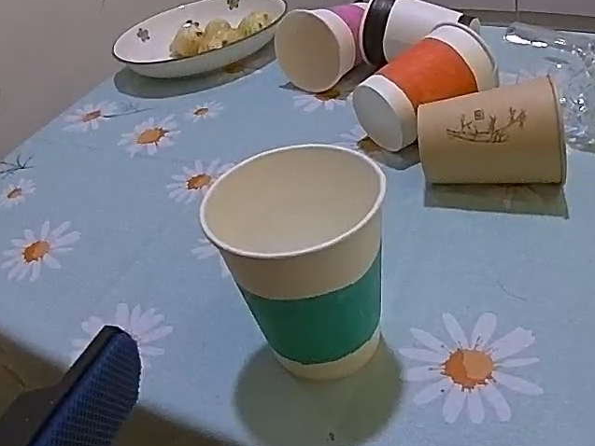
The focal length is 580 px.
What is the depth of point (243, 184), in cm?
25.0
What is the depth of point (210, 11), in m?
0.695
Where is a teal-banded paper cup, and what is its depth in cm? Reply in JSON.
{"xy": [291, 218], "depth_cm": 25.8}
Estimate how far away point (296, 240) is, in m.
0.260
